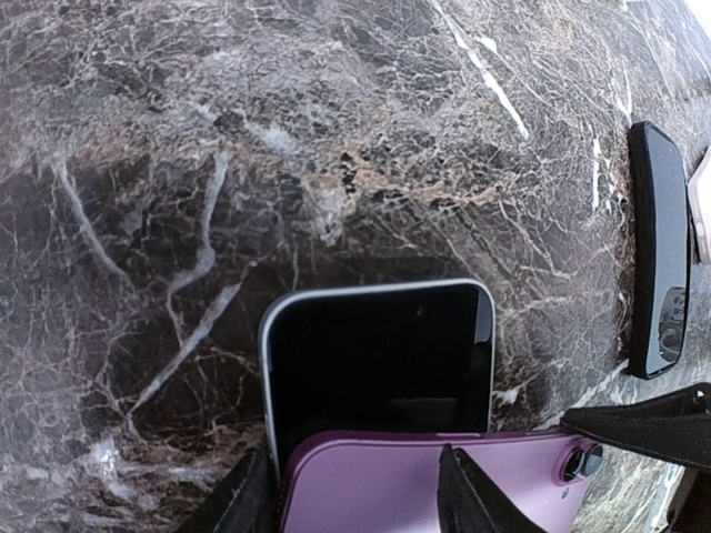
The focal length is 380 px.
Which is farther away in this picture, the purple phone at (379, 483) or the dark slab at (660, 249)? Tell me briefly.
The dark slab, it's more distant.
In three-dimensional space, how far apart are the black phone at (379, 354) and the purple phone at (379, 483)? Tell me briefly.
I get 34 mm.
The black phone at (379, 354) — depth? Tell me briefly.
Around 97 mm.
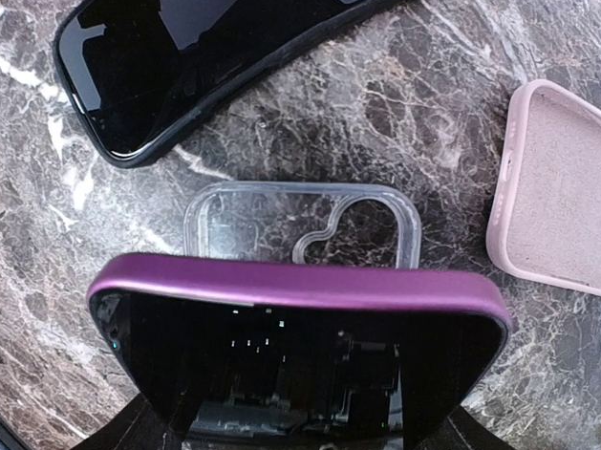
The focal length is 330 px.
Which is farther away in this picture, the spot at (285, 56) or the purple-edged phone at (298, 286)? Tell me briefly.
The spot at (285, 56), it's more distant.
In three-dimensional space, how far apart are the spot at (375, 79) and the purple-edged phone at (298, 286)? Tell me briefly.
I get 87 mm.
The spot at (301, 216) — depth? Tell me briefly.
Around 111 mm.
